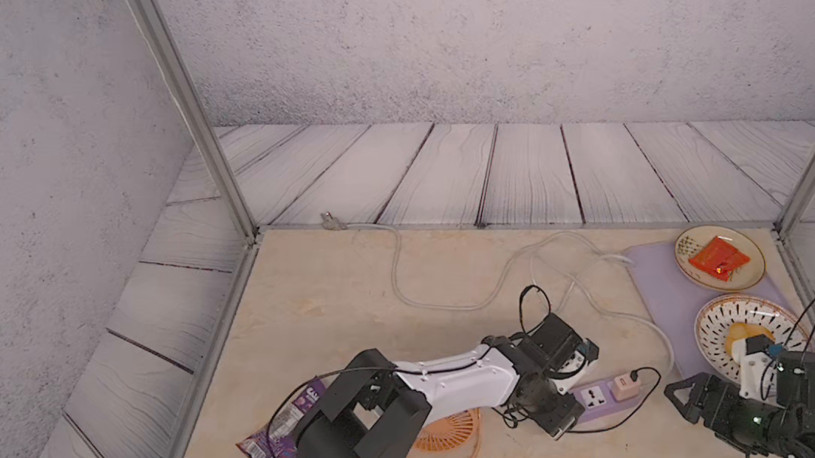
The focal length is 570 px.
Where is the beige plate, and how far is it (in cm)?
(744, 276), 112.6 cm
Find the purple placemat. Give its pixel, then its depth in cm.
(674, 301), 109.3 cm
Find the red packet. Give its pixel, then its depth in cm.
(720, 256), 114.3 cm
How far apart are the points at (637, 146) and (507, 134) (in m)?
0.26
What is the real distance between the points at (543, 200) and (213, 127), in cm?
66.5
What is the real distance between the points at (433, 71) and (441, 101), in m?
0.06
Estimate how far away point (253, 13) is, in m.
0.92
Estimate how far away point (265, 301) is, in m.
1.12
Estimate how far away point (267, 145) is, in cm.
111.6
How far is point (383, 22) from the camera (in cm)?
93.6
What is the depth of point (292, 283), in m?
1.14
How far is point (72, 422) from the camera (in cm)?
74.3
